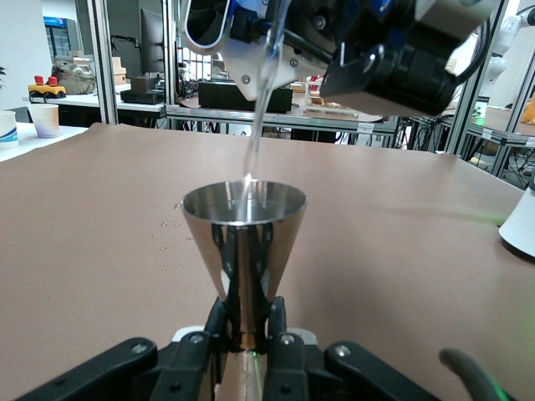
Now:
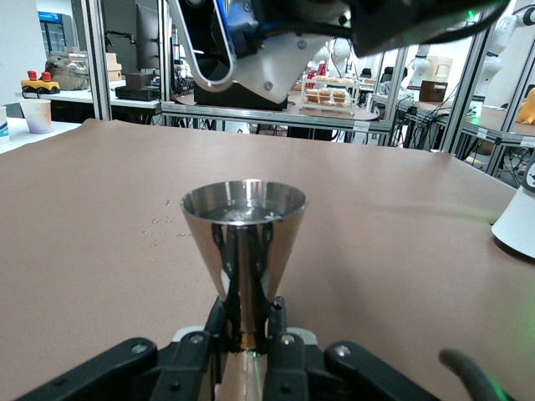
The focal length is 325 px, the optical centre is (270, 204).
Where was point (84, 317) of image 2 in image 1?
[98, 320]
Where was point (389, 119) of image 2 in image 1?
[393, 121]
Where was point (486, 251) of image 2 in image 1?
[493, 252]
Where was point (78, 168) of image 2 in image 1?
[87, 172]
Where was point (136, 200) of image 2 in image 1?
[145, 204]
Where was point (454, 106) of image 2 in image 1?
[459, 107]
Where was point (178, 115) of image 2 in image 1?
[182, 118]
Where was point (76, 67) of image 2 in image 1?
[82, 71]
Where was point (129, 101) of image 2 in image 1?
[134, 105]
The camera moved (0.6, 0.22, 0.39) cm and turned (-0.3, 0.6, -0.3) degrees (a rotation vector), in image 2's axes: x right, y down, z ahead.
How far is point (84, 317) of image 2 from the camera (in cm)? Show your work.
In image 1: (98, 320)
Lens distortion: small
Corrected for the turn = (98, 320) rotated by (0.3, -0.6, 0.3) degrees = (93, 318)
Parallax in x = 93 - 84 = 9 px, too small to triangulate
Depth by eye ≈ 29.7 cm
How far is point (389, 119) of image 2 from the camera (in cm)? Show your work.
In image 1: (393, 121)
Lens distortion: small
Corrected for the turn = (393, 121) rotated by (0.3, -0.6, 0.3) degrees = (390, 120)
Parallax in x = 390 - 389 = 1 px, too small to triangulate
Depth by eye ≈ 168.3 cm
